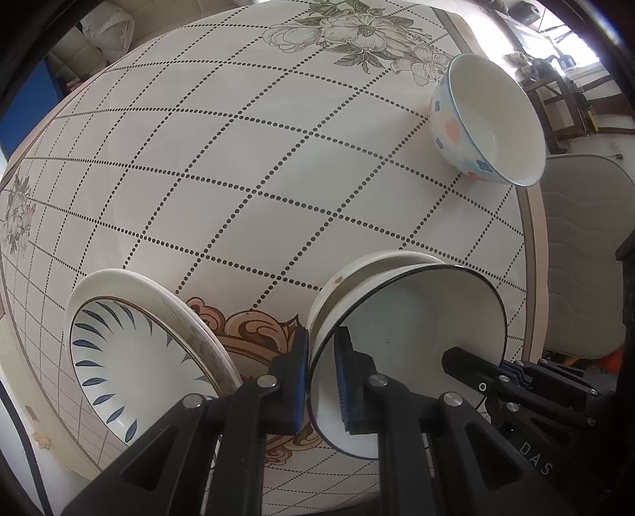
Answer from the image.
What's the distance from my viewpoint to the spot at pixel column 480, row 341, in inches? 4.8 inches.
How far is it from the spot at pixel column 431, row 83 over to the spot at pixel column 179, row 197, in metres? 0.252 metres.
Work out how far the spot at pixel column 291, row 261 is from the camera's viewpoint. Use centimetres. 18.1 centimetres.
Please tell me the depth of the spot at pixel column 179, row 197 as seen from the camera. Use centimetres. 16.4 centimetres.
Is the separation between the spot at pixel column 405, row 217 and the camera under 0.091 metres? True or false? False.
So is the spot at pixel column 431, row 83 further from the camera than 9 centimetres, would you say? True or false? True.
